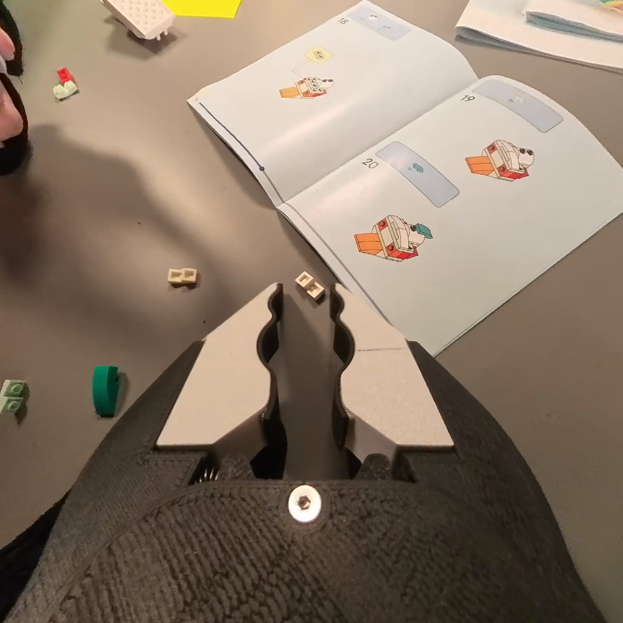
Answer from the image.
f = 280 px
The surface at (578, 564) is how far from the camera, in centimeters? Approx. 11.3 cm.
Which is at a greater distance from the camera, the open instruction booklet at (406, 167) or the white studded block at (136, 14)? The white studded block.
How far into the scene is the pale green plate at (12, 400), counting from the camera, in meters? Approx. 0.142 m.
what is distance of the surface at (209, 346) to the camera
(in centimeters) Approx. 9.2 cm.
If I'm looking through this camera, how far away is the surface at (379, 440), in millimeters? Approx. 65 mm.
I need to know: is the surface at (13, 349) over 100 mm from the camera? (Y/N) Y.
